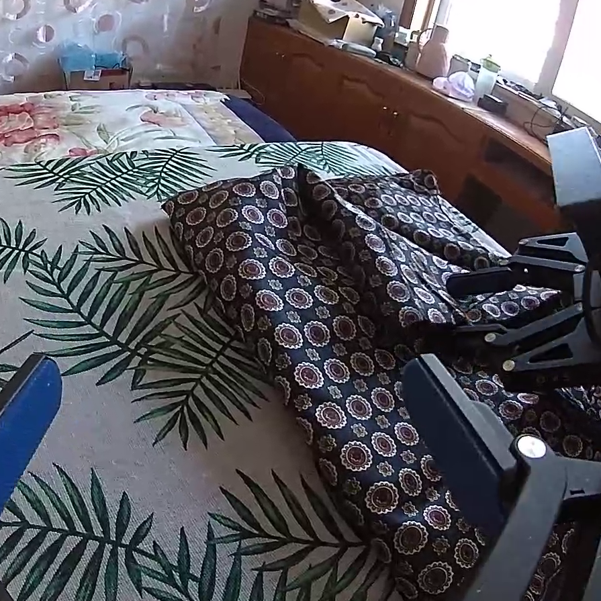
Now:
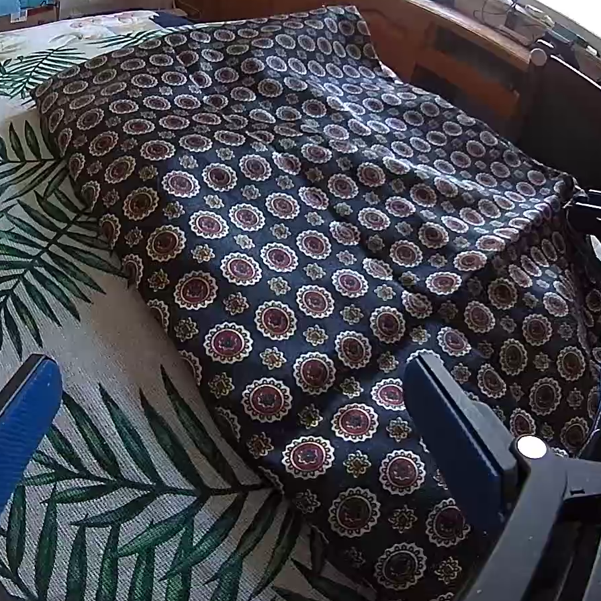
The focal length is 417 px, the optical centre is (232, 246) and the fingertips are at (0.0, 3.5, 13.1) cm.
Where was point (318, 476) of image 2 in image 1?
[414, 553]
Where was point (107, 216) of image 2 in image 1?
[262, 339]
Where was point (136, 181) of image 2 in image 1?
[284, 318]
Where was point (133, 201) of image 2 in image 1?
[283, 331]
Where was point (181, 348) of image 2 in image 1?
[322, 458]
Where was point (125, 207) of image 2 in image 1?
[276, 334]
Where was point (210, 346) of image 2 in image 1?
[345, 457]
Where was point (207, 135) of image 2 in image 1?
[332, 289]
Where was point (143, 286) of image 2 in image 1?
[290, 404]
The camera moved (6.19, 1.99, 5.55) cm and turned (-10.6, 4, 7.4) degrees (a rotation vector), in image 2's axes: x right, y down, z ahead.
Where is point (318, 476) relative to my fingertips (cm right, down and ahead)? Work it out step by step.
Match in image 1: (414, 553)
Lens distortion: too large to triangulate
Depth ≈ 10.8 cm
Right of the camera ≈ 2.5 cm
Down from the camera ≈ 6.8 cm
Offset = (right, down, depth) - fingertips = (2.5, 6.8, 10.8) - (0.0, 3.5, 13.1) = (2.5, 3.3, -2.3) cm
If I closed now, would that point be between the fingertips? no
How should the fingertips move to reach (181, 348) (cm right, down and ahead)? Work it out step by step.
Match in image 1: (322, 458)
Lens distortion: too large to triangulate
Depth ≈ 14.0 cm
Right of the camera = (x - centre x) * depth / focal length = (181 - 232) * 14.0 / 417 = -1.7 cm
Down from the camera = (y - centre y) * depth / focal length = (348 - 246) * 14.0 / 417 = 3.4 cm
Offset = (right, down, depth) - fingertips = (-1.7, 3.4, 14.0) - (0.0, 3.5, 13.1) = (-1.7, -0.1, 0.9) cm
If I closed now, would that point be between the fingertips? maybe
